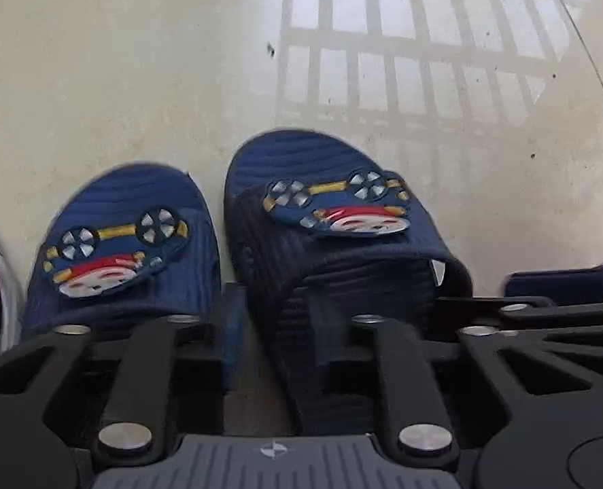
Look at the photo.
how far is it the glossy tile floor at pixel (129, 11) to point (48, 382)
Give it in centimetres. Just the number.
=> 30
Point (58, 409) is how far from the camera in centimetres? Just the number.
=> 7
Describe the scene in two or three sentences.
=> A pair of dark blue slide slippers with cartoon car decorations sits on a shiny, pale floor. A barred pattern of light is reflected on the floor behind them. The black gripper with silver screws fills the bottom of the view.
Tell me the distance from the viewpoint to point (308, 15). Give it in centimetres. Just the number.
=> 31
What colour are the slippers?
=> Dark blue
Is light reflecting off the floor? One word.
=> Yes
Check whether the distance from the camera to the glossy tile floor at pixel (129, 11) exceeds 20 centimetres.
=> Yep.
